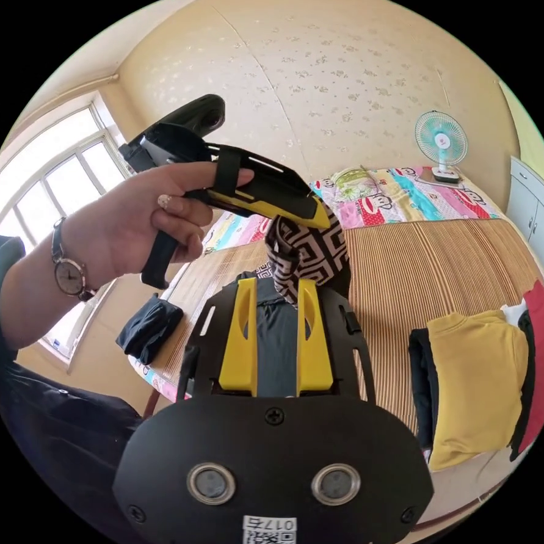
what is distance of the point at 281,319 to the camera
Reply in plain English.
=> 513 millimetres, roughly.
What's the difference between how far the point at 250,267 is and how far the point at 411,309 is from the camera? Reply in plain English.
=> Around 438 millimetres, I think.
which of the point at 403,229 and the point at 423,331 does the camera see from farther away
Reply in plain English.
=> That would be the point at 403,229.
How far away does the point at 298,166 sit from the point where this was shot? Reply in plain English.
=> The camera is 1233 millimetres from the point at 298,166.
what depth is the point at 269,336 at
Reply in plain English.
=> Looks like 487 millimetres.
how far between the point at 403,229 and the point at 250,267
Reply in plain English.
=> It's about 700 millimetres.
